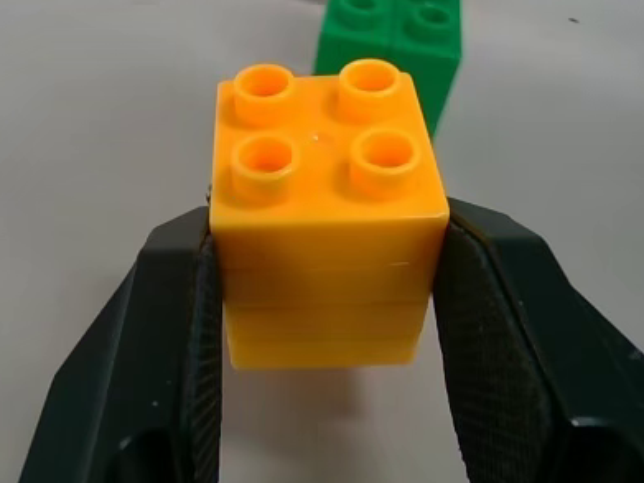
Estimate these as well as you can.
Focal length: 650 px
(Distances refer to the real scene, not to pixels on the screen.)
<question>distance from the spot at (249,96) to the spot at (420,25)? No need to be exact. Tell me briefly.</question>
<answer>Somewhere around 6 centimeters.</answer>
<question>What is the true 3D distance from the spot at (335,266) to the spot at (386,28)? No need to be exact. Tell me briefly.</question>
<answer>approx 7 centimeters</answer>
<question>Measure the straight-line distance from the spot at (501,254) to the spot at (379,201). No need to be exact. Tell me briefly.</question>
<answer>Roughly 2 centimeters in a straight line.</answer>
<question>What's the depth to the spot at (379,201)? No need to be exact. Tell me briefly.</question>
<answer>I'd say 9 centimeters.</answer>
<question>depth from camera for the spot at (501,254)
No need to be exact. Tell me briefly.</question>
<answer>Somewhere near 8 centimeters.</answer>
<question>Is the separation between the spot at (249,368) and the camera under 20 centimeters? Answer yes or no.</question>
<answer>yes</answer>
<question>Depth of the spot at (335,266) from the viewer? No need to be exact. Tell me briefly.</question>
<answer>Roughly 9 centimeters from the viewpoint.</answer>
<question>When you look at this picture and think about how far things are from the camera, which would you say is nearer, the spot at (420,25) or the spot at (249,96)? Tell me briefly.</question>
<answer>I'd say the spot at (249,96).</answer>
